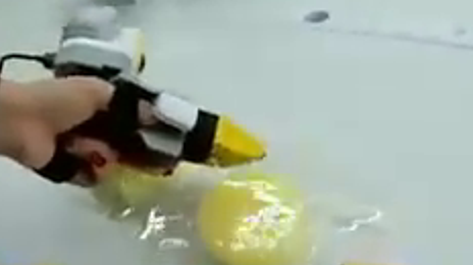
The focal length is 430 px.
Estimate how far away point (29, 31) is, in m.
0.993
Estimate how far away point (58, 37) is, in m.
0.881
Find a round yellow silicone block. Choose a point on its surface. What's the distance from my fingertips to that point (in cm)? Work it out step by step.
Where the fingertips would meet: at (235, 260), depth ≈ 12.8 cm
Round yellow silicone block: at (253, 229), depth ≈ 27.4 cm
Forward = object depth - fingertip depth = 27.4 - 12.8 = 14.6 cm
Right of the fingertips ≈ 2.5 cm
Down from the fingertips ≈ 4.1 cm
Distance = √(forward² + right² + down²) = √(14.6² + 2.5² + 4.1²) = 15.4 cm
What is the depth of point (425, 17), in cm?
53.7
